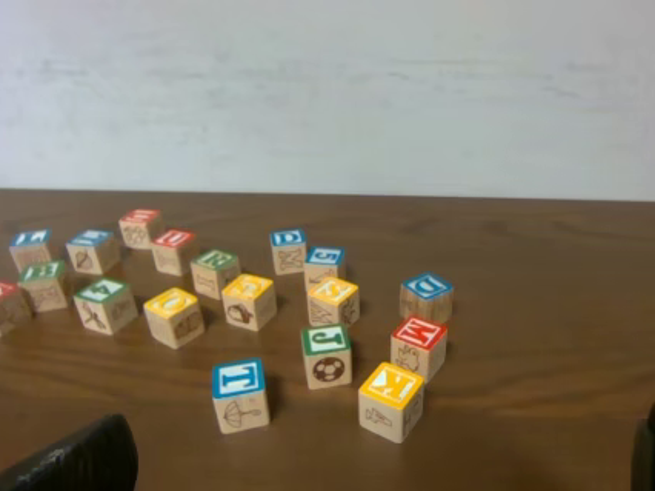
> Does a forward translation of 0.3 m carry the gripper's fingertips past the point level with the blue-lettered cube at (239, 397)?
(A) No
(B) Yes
(B)
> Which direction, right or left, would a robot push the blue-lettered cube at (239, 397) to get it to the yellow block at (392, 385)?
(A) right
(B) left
(A)
